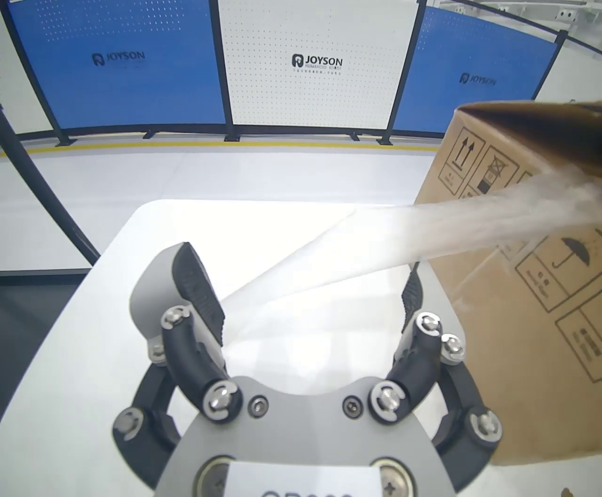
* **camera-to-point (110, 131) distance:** 6 feet
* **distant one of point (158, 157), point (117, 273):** point (158, 157)
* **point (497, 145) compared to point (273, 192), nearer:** point (497, 145)
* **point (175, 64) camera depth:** 5 feet
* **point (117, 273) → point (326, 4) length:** 7 feet
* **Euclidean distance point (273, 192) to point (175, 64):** 4 feet
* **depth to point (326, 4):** 5 feet
